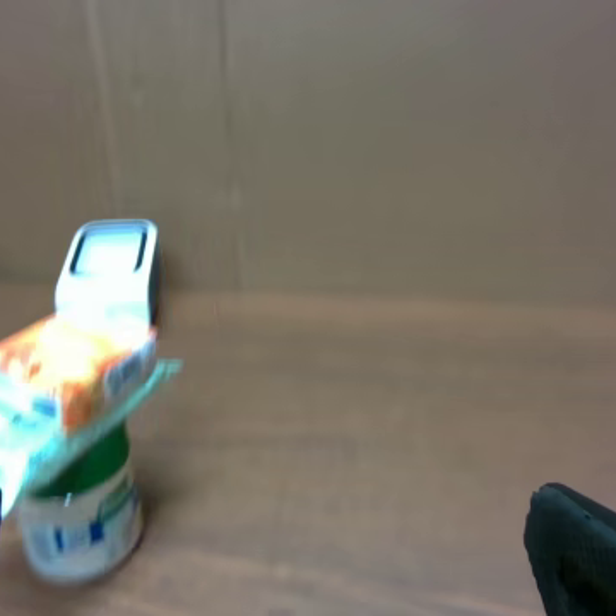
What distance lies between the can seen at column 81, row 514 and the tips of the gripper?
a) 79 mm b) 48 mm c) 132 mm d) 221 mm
d) 221 mm
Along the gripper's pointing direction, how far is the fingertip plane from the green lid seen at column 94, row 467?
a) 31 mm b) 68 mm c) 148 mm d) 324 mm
c) 148 mm
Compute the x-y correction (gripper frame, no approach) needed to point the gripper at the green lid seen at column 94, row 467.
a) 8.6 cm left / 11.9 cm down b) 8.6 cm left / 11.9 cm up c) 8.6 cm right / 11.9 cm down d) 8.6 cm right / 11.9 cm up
a) 8.6 cm left / 11.9 cm down
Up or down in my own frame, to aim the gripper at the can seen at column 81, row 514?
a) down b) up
a) down
